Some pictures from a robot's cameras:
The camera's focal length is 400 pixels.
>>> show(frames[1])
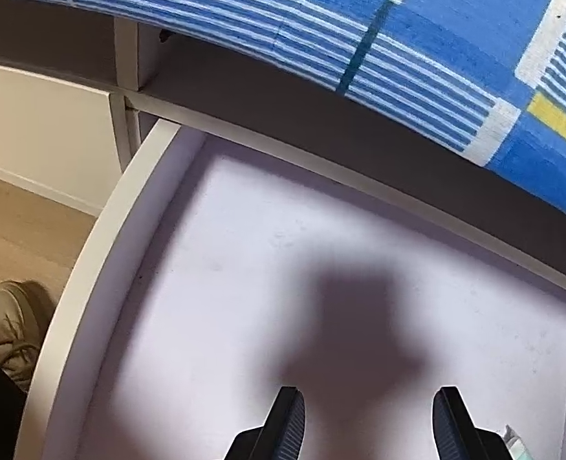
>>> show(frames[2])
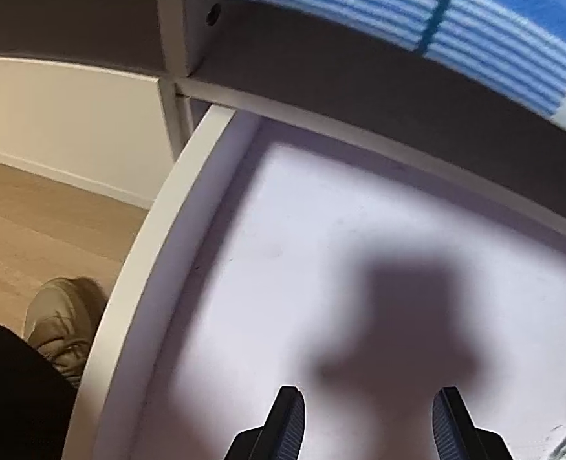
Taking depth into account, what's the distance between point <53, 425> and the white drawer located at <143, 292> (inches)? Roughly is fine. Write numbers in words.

Six inches

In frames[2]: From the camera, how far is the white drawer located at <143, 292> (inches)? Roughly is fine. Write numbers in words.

Eight inches

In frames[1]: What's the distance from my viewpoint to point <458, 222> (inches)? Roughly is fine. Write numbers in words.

Nine inches

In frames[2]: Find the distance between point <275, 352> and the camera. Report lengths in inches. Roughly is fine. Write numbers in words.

Ten inches

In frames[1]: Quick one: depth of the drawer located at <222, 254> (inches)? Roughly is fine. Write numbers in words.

Eleven inches

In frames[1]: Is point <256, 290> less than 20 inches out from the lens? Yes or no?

Yes

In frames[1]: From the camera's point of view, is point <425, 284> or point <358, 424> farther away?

Point <425, 284>

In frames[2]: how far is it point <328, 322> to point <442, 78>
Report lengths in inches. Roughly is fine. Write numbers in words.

Seven inches

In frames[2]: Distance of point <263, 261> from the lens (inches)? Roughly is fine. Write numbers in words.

Eleven inches

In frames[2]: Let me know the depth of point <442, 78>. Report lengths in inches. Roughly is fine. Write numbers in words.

Ten inches

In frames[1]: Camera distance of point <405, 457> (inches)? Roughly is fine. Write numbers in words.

Ten inches

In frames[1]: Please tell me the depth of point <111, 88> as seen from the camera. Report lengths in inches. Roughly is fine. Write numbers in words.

Eight inches

